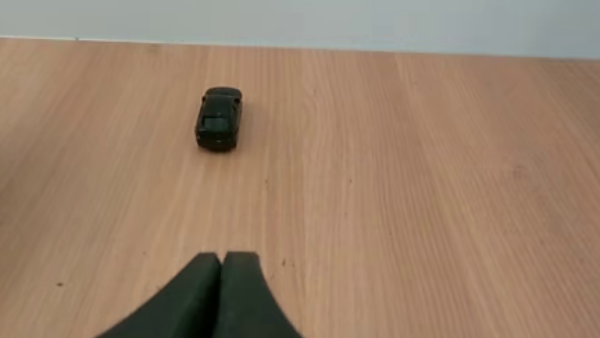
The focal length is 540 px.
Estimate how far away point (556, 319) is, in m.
0.262
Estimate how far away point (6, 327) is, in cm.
24.6
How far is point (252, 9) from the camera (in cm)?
46.5
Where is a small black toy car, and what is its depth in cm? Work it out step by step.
Pixel: (217, 130)
Edges: (199, 115), (239, 121)
Size in the image = sqrt((239 - 199)^2 + (121 - 115)^2) = 40 px
Real size ≈ 2.7 cm
Depth = focal length * real size / size in the image = 540 * 2.7 / 40 = 36.5 cm
